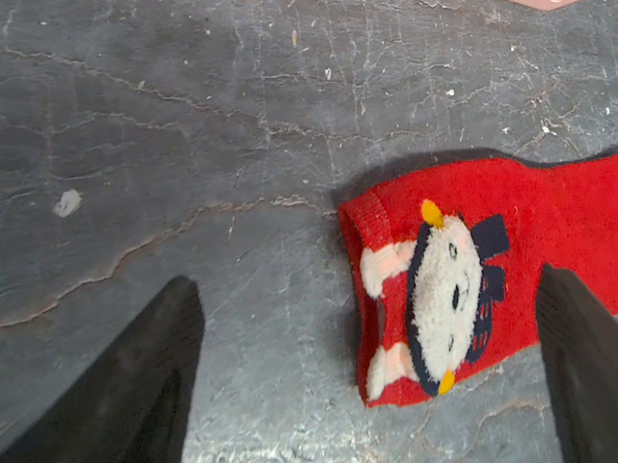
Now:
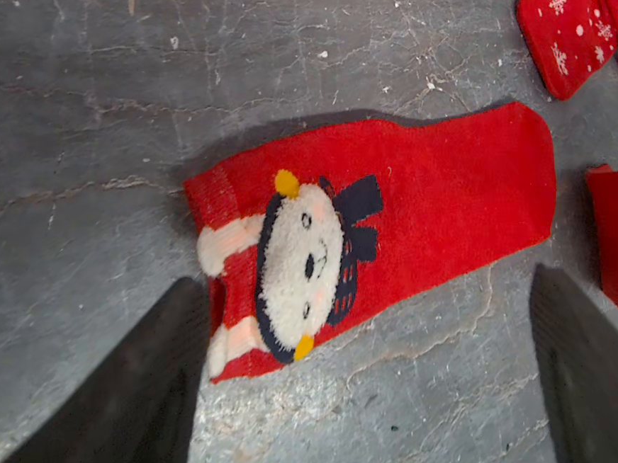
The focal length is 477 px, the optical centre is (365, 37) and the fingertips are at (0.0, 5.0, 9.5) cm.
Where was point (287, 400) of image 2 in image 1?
[426, 436]
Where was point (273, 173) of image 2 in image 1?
[419, 202]
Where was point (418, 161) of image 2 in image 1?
[542, 203]
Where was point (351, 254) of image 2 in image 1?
[487, 291]
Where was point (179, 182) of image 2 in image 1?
[334, 205]
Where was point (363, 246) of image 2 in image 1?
[494, 284]
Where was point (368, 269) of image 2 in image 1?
[498, 309]
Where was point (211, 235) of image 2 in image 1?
[371, 256]
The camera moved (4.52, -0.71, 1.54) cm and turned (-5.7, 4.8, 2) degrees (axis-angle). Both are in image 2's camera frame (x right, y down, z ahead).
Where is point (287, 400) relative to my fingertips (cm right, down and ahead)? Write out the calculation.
In image 1: (426, 436)
Lens distortion: small
Without the rotation = (426, 436) rotated by (5.7, -4.8, -2) degrees = (395, 357)
Disparity in x = 395 - 287 = 108 px
Pixels from centre = 395 - 365 = 30 px
Depth = (focal length * move right - pixels from centre * move ahead) / disparity = (477 * 4.52 - 30 * 1.54) / 108 = (2156.04 - 46.2) / 108 = 2109.84 / 108 = 19.5 cm
Right of the camera ~ -3.2 cm
Down from the camera ~ 13.9 cm
Offset = (right, down, depth) - fingertips = (-3.2, 13.9, 19.5) - (0.0, 5.0, 9.5) = (-3.2, 8.9, 10.0) cm
Would closing now pinch that exact spot? no
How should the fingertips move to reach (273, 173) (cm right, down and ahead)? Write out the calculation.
In image 1: (419, 202)
Lens distortion: small
Without the rotation = (419, 202) rotated by (5.7, -4.8, -2) degrees = (383, 148)
Disparity in x = 383 - 273 = 110 px
Pixels from centre = 383 - 365 = 18 px
Depth = (focal length * move right - pixels from centre * move ahead) / disparity = (477 * 4.52 - 18 * 1.54) / 110 = (2156.04 - 27.72) / 110 = 2128.32 / 110 = 19.3 cm
Right of the camera ~ -3.7 cm
Down from the camera ~ 5.2 cm
Offset = (right, down, depth) - fingertips = (-3.7, 5.2, 19.3) - (0.0, 5.0, 9.5) = (-3.7, 0.2, 9.8) cm
Would closing now pinch that exact spot? no
